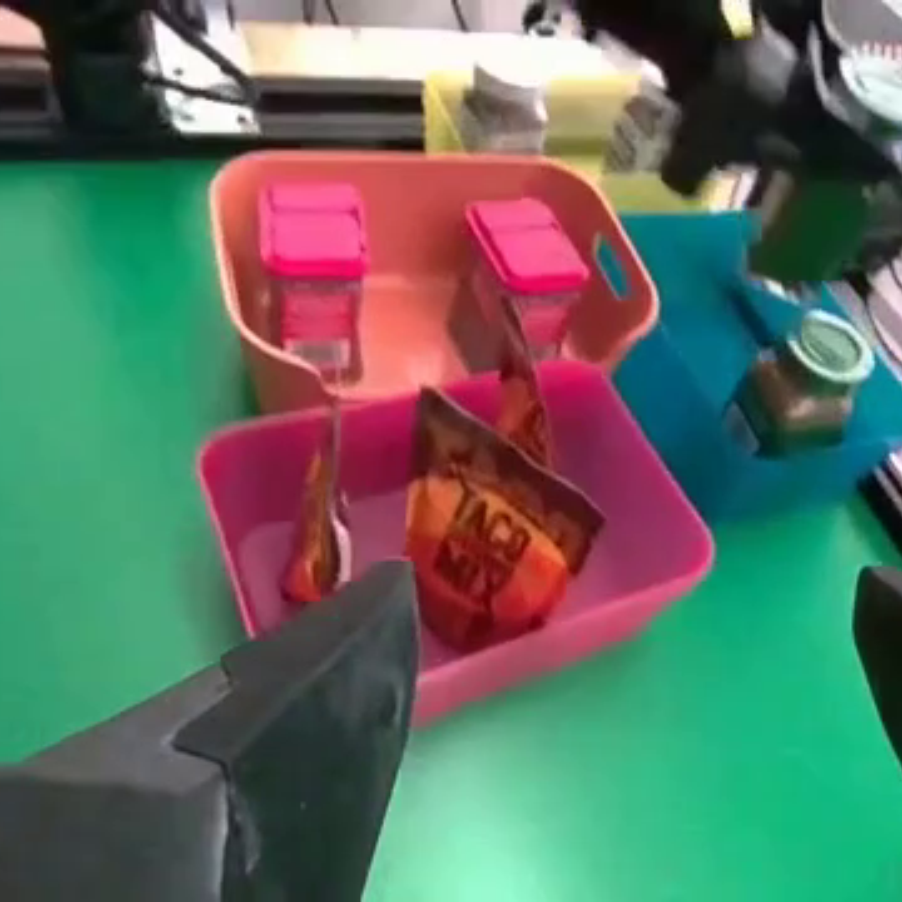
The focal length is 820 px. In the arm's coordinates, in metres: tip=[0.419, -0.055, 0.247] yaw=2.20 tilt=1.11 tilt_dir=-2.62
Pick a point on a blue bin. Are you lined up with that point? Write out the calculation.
Blue bin: at (813, 464)
Where the gripper would land if it went straight down: below the image
Offset right in the image ≈ 0.155 m
Offset up in the image ≈ 0.213 m
Image right, in the arm's axes = (cos(yaw), sin(yaw)) = (cos(2.20), sin(2.20)) = (-0.589, 0.808)
Image up, in the arm's axes = (-sin(yaw), cos(yaw)) = (-0.808, -0.589)
Move = offset right · image right + offset up · image up = 0.155 · (-0.589, 0.808) + 0.213 · (-0.808, -0.589) = (-0.263, 0.000) m
Target = tip + move = (0.419, -0.055) + (-0.263, 0.000) = (0.156, -0.055) m
Distance to move = √((-0.263)² + 0.000²) = 0.263 m
Lined up (within 0.02 m)? 0.263 ≥ 0.02, so no
